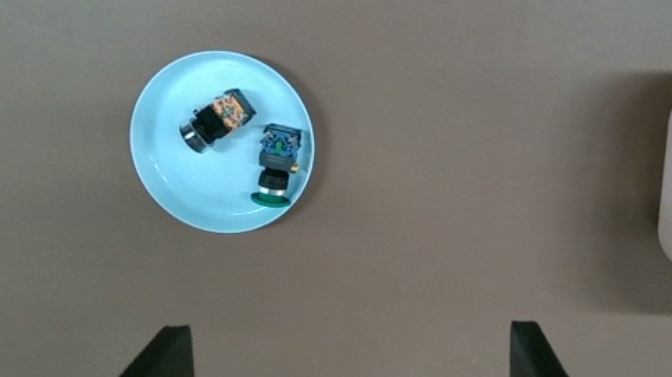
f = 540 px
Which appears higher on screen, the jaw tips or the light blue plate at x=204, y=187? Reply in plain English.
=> The light blue plate at x=204, y=187 is higher in the 2D image.
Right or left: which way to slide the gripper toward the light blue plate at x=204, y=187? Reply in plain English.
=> left
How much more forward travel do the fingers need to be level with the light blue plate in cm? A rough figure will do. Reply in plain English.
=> Estimated 39 cm.
